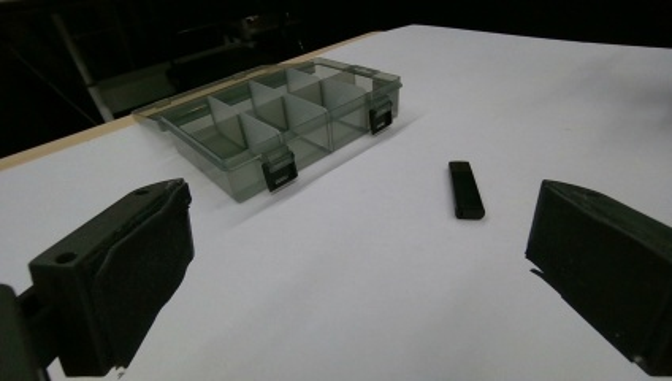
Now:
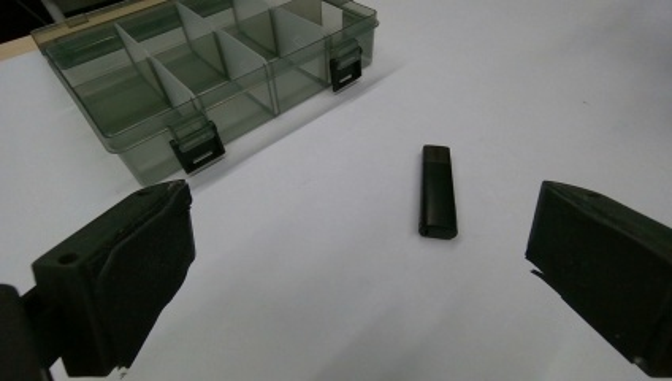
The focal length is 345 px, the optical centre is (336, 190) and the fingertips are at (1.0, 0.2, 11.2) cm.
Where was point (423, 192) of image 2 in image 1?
[455, 190]
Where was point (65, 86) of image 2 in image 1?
[182, 136]
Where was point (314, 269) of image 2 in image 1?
[379, 244]
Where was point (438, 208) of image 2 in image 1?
[469, 197]
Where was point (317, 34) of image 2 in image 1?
[358, 93]
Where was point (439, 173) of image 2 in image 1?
[465, 177]
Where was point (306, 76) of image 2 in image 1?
[348, 127]
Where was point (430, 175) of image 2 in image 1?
[458, 179]
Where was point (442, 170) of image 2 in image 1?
[467, 175]
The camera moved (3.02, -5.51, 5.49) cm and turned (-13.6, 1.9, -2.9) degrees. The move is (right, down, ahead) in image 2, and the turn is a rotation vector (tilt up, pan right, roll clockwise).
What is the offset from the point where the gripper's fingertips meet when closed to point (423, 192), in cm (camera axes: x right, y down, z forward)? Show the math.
Match in image 1: (455, 190)
Lens distortion: small
With the camera's turn undone = (455, 190) rotated by (13.6, -1.9, 2.9) degrees = (447, 113)
Parallax in y = 113 - 192 = -79 px
Pixels from centre = 113 - 190 = -77 px
Depth = (focal length * move down - pixels from centre * move ahead) / parallax = (345 * (-5.51) - (-77) * 5.49) / (-79) = (-1900.95 - (-422.73)) / (-79) = -1478.22 / (-79) = 18.7 cm
Right of the camera = (x - centre x) * depth / focal length = (423 - 336) * 18.7 / 345 = 4.7 cm
Down from the camera = (y - centre y) * depth / focal length = (192 - 190) * 18.7 / 345 = 0.1 cm
From the fingertips = (right, down, depth) - fingertips = (4.7, 0.1, 18.7) - (1.0, 0.2, 11.2) = (3.7, -0.1, 7.5) cm
Between the fingers? no
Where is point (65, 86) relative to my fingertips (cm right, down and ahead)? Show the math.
Match in image 1: (182, 136)
Lens distortion: small
With the camera's turn undone = (182, 136) rotated by (13.6, -1.9, 2.9) degrees = (162, 36)
Parallax in x = 162 - 65 = 97 px
Pixels from centre = 162 - 336 = -174 px
Depth = (focal length * move right - pixels from centre * move ahead) / parallax = (345 * 3.02 - (-174) * 5.49) / 97 = (1041.9 - (-955.26)) / 97 = 1997.16 / 97 = 20.6 cm
Right of the camera = (x - centre x) * depth / focal length = (65 - 336) * 20.6 / 345 = -16.2 cm
Down from the camera = (y - centre y) * depth / focal length = (86 - 190) * 20.6 / 345 = -6.2 cm
From the fingertips = (right, down, depth) - fingertips = (-16.2, -6.2, 20.6) - (1.0, 0.2, 11.2) = (-17.2, -6.4, 9.4) cm
Between the fingers? no
